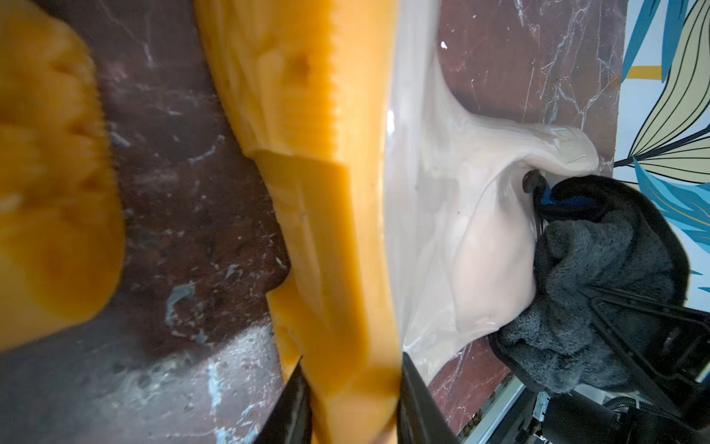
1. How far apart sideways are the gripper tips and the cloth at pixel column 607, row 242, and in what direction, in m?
0.188 meters to the right
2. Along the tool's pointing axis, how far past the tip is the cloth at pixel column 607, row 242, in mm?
94 millimeters
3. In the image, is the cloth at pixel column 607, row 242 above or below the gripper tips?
above
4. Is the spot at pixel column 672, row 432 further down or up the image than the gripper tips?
down
